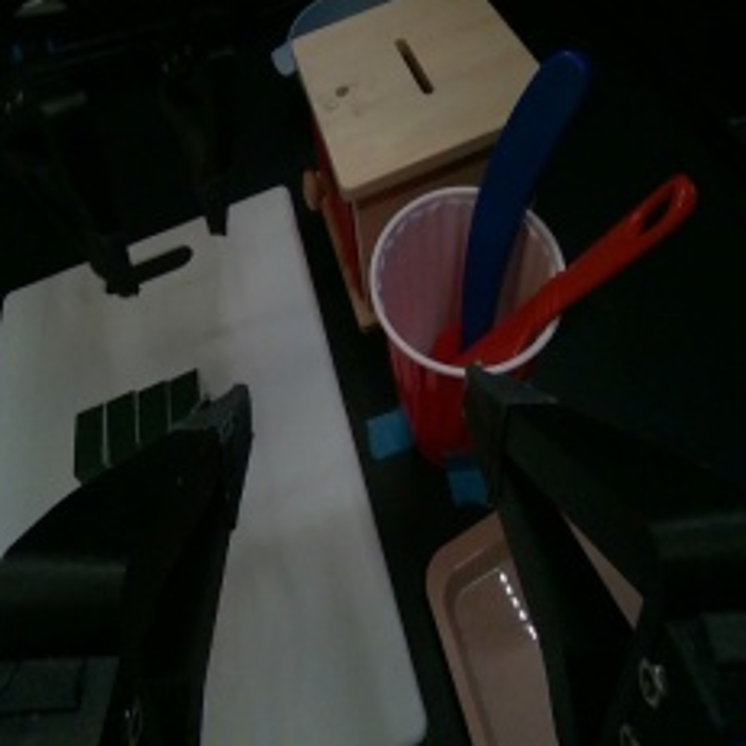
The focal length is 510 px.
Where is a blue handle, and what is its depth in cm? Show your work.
Pixel: (540, 117)
Edge pixels: (483, 184), (527, 202)
Apparent size = √((527 − 483)² + (202 − 184)²) = 48 px
True size ≈ 2.5 cm
Distance from the camera = focal length × true size ÷ apparent size = 510 × 2.5 ÷ 48 = 26.6 cm
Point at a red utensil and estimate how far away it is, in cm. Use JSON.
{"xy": [670, 205], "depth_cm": 20.1}
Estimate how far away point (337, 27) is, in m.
0.40
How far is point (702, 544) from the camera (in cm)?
7.1
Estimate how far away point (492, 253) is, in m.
0.28
